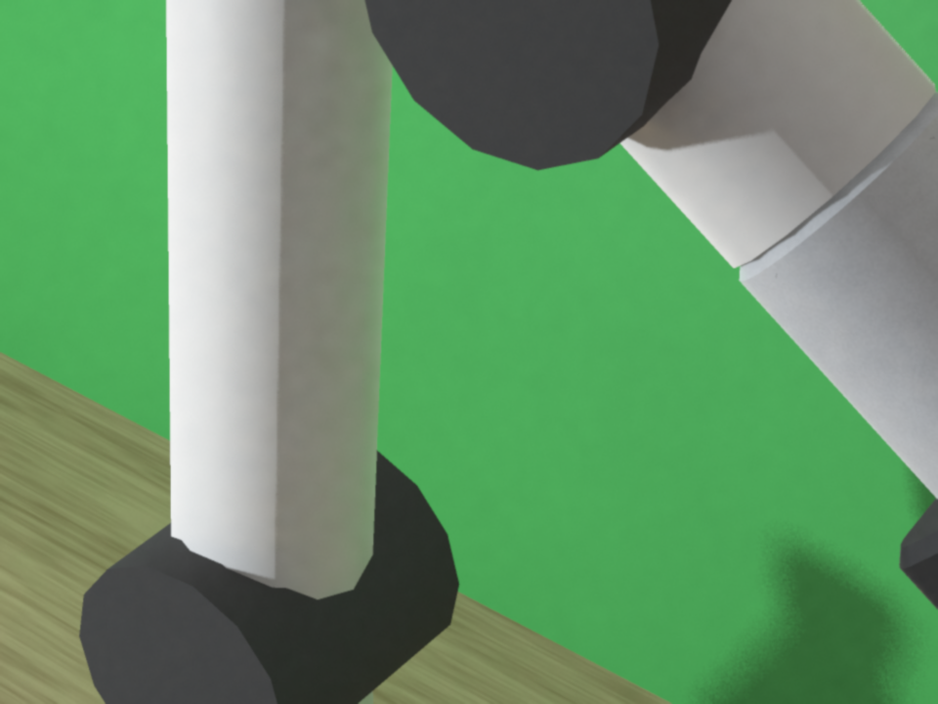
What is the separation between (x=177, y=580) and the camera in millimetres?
804

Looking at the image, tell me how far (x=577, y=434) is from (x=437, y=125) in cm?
12.6

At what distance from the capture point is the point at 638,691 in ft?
3.716

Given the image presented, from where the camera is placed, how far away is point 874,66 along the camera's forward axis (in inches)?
23.91

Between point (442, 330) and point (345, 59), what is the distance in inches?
16.10

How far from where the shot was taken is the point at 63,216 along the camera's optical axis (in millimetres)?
1266

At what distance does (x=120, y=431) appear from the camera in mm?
1289

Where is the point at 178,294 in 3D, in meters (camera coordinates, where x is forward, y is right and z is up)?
(0.774, -0.076, 0.015)

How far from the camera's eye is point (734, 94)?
1.970ft

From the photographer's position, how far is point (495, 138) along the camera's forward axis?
0.616 metres

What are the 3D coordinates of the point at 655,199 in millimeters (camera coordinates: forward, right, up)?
(1020, 64, 52)

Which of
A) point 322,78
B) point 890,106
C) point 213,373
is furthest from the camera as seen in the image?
point 213,373

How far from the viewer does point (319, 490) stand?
2.609 ft

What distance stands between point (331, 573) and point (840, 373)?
233 millimetres

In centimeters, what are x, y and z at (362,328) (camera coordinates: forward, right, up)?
(77.6, -2.8, 0.6)

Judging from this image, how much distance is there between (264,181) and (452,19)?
139mm

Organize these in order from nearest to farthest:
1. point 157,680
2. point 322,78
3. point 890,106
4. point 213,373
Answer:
point 890,106 < point 322,78 < point 213,373 < point 157,680

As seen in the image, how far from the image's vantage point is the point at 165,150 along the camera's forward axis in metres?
1.197

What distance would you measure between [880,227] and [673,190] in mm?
47

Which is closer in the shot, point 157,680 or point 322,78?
point 322,78

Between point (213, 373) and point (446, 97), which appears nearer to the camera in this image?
point (446, 97)

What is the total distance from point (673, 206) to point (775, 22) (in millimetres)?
415

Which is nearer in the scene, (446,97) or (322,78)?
(446,97)
